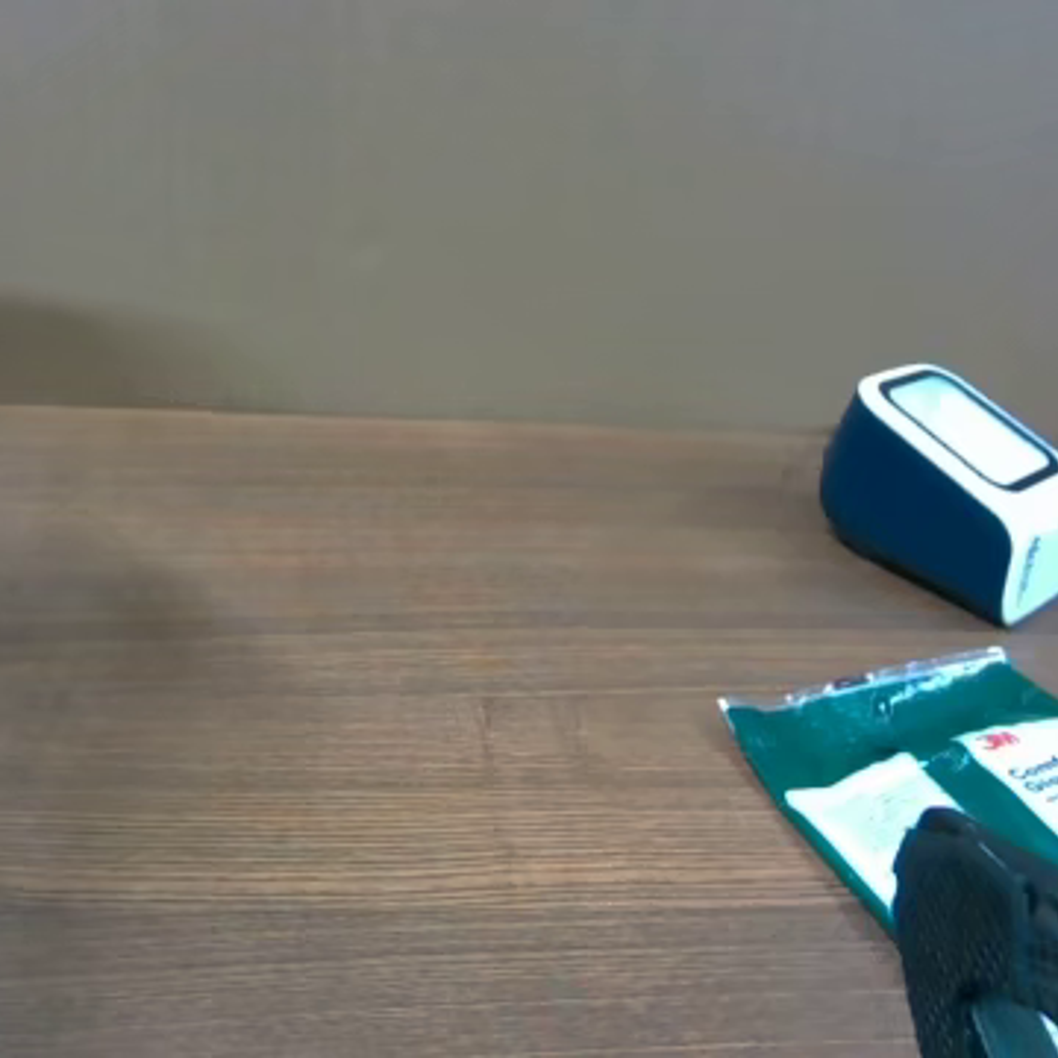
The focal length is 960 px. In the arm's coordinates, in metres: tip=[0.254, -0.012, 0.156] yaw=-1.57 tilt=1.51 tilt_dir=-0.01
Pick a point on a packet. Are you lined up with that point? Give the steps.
Packet: at (1015, 794)
Where the gripper would land if lowered straight down: below the image
Error right in the image ≈ 0.228 m
Error up in the image ≈ 0.176 m
Image right, in the arm's axes = (cos(yaw), sin(yaw)) = (cos(-1.57), sin(-1.57)) = (0.001, -1.000)
Image up, in the arm's axes = (-sin(yaw), cos(yaw)) = (1.000, 0.001)
Move = error right × image right + error up × image up = 0.228 × (0.001, -1.000) + 0.176 × (1.000, 0.001) = (0.176, -0.228) m
Target = tip + move = (0.254, -0.012) + (0.176, -0.228) = (0.430, -0.240) m
Distance to move = √(0.176² + (-0.228)²) = 0.288 m
Lined up (within 0.02 m)? 0.288 ≥ 0.02, so no
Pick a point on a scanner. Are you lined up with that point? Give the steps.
Scanner: at (953, 492)
Where the gripper would land if lowered straight down: below the image
Error right in the image ≈ 0.273 m
Error up in the image ≈ 0.336 m
Image right, in the arm's axes = (cos(yaw), sin(yaw)) = (cos(-1.57), sin(-1.57)) = (0.001, -1.000)
Image up, in the arm's axes = (-sin(yaw), cos(yaw)) = (1.000, 0.001)
Move = error right × image right + error up × image up = 0.273 × (0.001, -1.000) + 0.336 × (1.000, 0.001) = (0.336, -0.273) m
Target = tip + move = (0.254, -0.012) + (0.336, -0.273) = (0.590, -0.285) m
Distance to move = √(0.336² + (-0.273)²) = 0.433 m
Lined up (within 0.02 m)? 0.433 ≥ 0.02, so no
